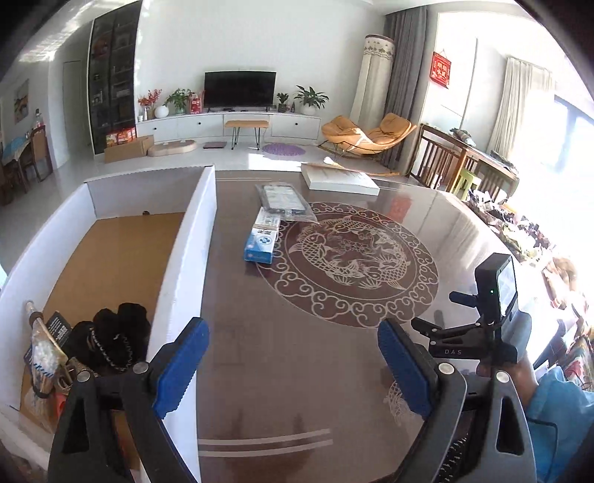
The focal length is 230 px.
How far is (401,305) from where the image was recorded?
12.89 inches

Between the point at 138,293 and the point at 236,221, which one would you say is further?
the point at 236,221

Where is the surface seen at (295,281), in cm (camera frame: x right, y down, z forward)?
(0.7, 3.4, 34.2)

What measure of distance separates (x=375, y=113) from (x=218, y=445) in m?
3.14

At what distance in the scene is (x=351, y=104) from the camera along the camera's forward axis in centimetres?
252.4

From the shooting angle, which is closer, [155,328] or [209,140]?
[155,328]

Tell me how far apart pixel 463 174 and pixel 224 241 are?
247.0 cm

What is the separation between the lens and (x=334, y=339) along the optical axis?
27.6 cm

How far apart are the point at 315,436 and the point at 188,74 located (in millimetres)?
3310

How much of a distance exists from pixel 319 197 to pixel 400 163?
8.000 feet

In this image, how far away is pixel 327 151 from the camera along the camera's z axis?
2505 mm

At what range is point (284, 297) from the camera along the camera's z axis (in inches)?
12.45

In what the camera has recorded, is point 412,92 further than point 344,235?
Yes

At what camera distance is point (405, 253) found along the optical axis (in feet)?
1.40

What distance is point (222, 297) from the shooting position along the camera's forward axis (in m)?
0.30

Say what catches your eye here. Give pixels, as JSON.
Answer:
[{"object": "swab pack", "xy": [42, 352]}]

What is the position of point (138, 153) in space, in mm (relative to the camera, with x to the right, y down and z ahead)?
(-1824, -1255, 2091)

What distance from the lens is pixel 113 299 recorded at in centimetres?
26.5
